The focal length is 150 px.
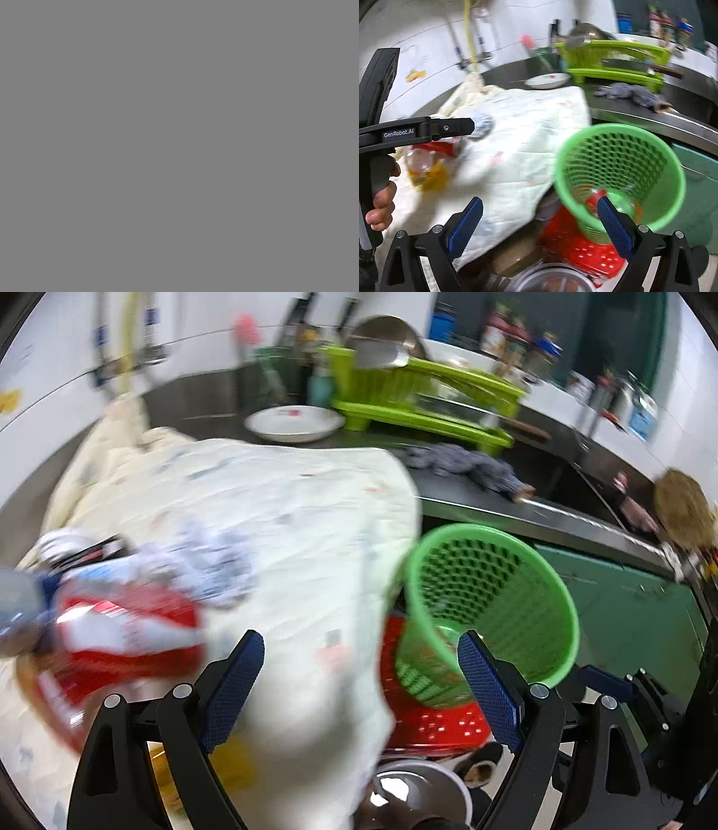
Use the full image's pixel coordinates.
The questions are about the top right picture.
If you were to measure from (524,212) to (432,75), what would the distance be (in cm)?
69.1

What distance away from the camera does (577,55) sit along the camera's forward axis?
1.574 ft

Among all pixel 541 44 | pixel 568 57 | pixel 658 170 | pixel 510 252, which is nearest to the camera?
pixel 658 170

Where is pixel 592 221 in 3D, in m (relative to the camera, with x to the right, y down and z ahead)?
(0.074, 0.103, 0.176)

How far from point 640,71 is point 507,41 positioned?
68.4 centimetres

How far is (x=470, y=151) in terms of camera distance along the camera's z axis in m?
0.305

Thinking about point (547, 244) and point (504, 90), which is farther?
point (504, 90)

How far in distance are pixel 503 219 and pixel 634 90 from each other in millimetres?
455

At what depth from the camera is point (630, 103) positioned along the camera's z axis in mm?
358

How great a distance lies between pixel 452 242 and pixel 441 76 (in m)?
0.741

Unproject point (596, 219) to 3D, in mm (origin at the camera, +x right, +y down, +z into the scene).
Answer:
(81, 100, 177)

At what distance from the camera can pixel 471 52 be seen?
0.602 meters

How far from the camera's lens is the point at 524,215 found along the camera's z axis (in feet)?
0.872

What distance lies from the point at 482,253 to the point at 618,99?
0.521m

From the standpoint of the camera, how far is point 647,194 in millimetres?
306

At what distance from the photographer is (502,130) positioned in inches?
13.53

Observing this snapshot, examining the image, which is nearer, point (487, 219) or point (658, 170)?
point (487, 219)

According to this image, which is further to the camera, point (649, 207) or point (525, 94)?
point (525, 94)

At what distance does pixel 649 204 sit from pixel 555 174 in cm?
28.1

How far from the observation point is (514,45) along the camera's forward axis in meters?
0.690

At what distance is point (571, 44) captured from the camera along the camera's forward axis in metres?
0.432

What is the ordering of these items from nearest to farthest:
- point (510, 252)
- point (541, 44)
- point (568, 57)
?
point (568, 57), point (510, 252), point (541, 44)

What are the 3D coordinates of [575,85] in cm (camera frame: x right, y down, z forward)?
(14.4, -23.9, 54.1)
